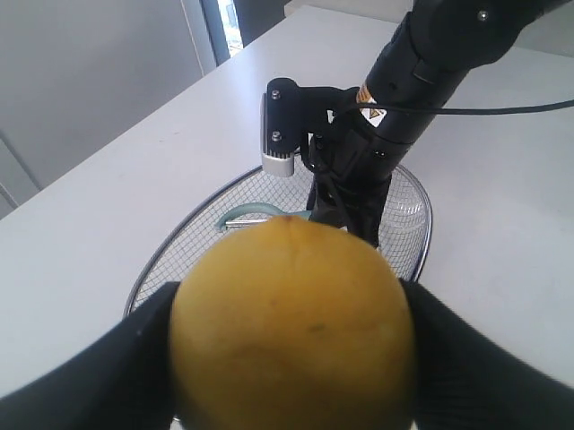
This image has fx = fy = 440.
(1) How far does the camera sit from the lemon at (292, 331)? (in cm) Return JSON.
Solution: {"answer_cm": 8.3}
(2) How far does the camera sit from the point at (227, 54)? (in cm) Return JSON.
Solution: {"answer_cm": 103.6}
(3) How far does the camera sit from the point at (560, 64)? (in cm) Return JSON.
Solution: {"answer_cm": 61.5}
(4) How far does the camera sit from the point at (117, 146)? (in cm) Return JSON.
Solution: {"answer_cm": 66.9}
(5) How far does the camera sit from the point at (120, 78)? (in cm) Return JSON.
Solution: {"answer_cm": 88.0}
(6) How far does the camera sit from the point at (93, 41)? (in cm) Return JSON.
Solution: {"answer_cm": 81.4}
